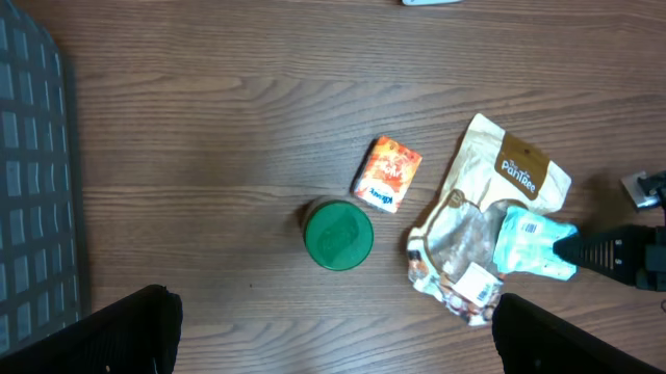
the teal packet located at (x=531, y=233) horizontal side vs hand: right
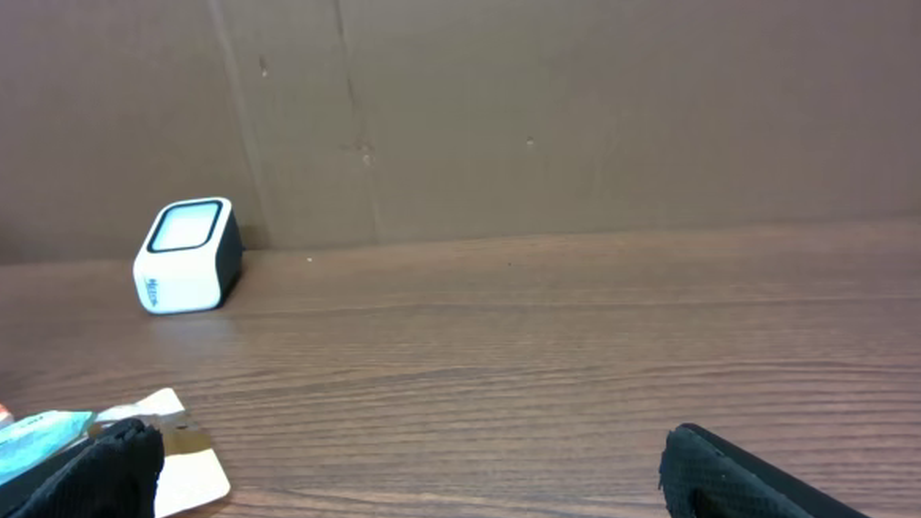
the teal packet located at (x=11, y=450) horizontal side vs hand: left
